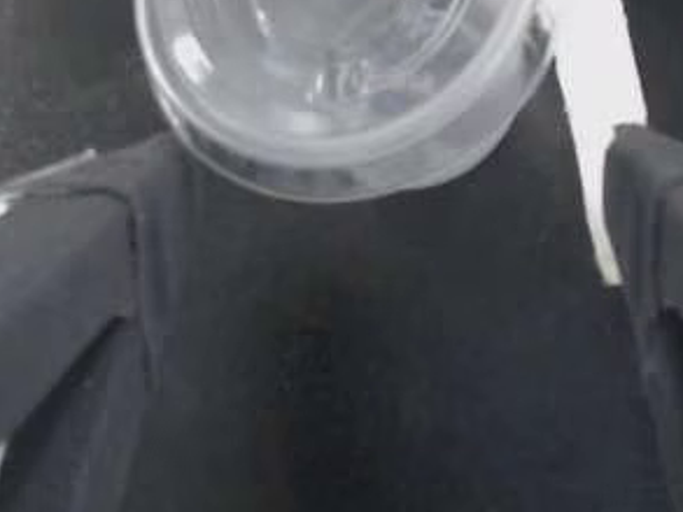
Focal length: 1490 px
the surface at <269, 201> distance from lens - 6.5 inches.
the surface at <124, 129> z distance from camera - 6.8 inches.
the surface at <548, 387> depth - 6.0 inches.
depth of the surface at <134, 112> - 6.8 inches.
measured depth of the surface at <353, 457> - 6.1 inches.
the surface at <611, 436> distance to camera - 5.9 inches.
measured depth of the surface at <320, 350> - 6.3 inches.
